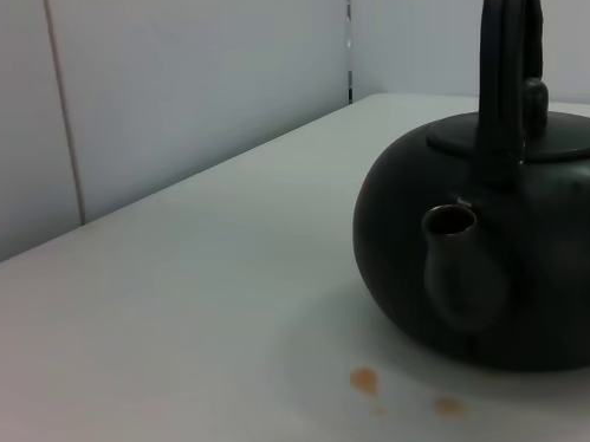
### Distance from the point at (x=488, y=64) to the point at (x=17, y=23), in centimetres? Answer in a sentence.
Taking depth into account, the point at (x=17, y=23) and the point at (x=488, y=64) are 28.7 centimetres apart.

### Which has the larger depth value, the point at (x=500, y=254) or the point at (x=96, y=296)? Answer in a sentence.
In terms of distance to the camera, between the point at (x=500, y=254) and the point at (x=96, y=296) the larger belongs to the point at (x=96, y=296).

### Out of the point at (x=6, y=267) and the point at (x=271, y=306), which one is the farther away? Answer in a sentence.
Of the point at (x=6, y=267) and the point at (x=271, y=306), the one farther from the camera is the point at (x=6, y=267).

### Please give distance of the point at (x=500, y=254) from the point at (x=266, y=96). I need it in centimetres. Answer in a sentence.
The segment joining the point at (x=500, y=254) and the point at (x=266, y=96) has a length of 42.8 centimetres.

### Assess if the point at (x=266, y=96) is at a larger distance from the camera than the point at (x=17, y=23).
Yes

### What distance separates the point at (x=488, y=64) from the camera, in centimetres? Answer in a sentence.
Judging by eye, the point at (x=488, y=64) is 25.2 centimetres from the camera.

